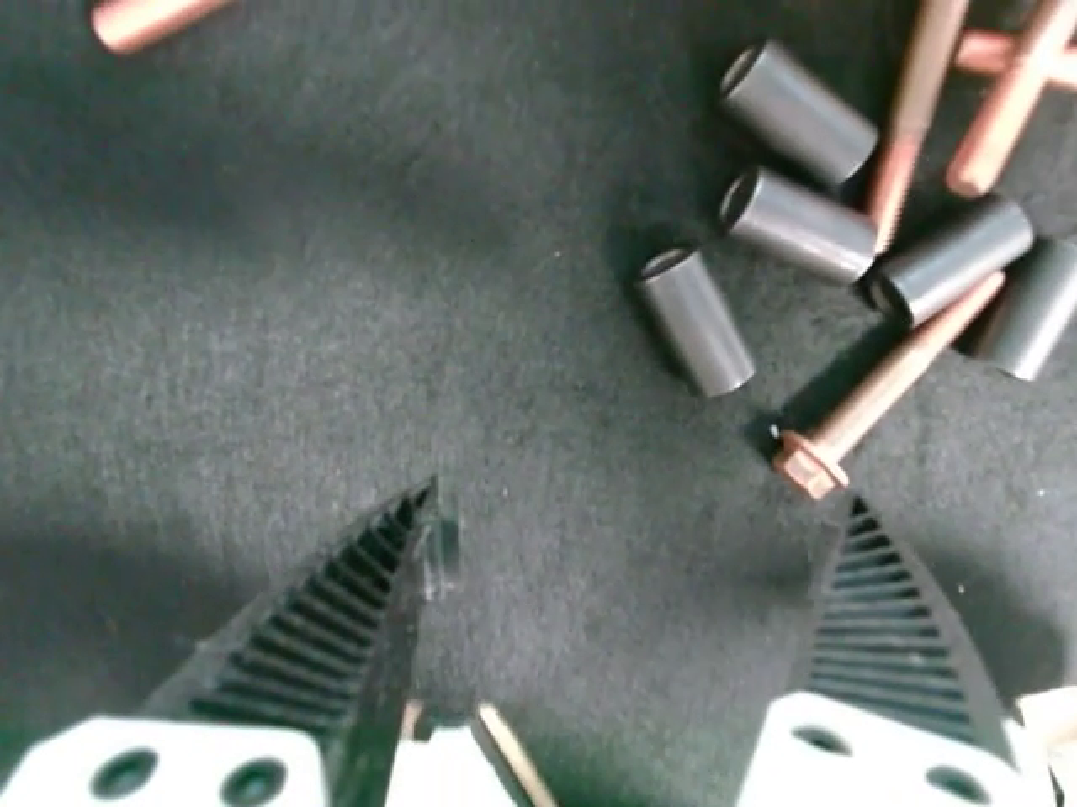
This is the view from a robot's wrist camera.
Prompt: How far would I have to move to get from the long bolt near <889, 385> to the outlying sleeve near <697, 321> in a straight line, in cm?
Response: 5.3 cm.

